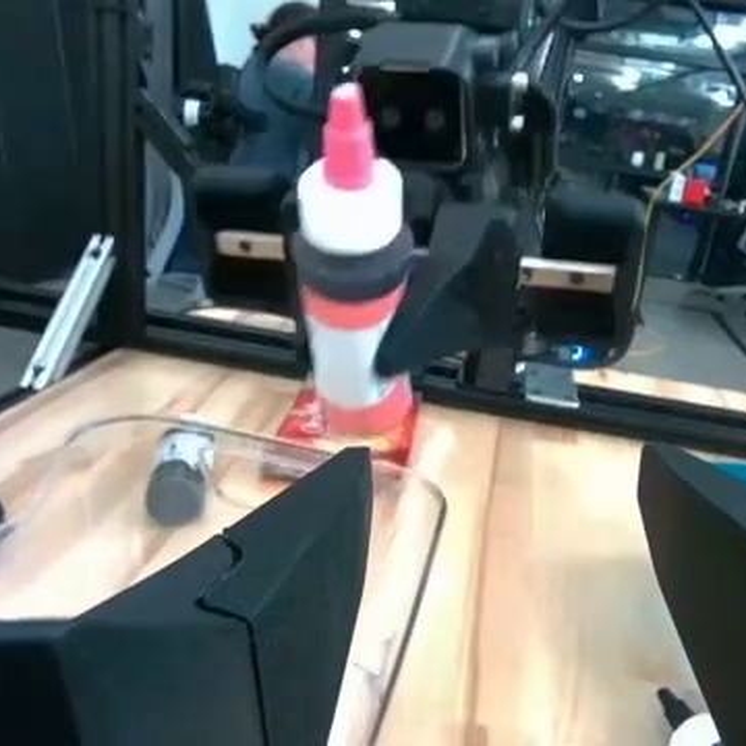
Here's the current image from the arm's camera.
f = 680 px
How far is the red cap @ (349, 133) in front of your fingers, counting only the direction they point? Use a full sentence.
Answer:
Along where the gripper points, the separation between its tips and the red cap @ (349, 133) is 7.9 centimeters.
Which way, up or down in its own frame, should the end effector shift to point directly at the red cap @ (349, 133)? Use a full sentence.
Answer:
To aim directly at the red cap @ (349, 133), the end effector must shift, in its own frame, up.
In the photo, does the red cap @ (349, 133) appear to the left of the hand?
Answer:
yes
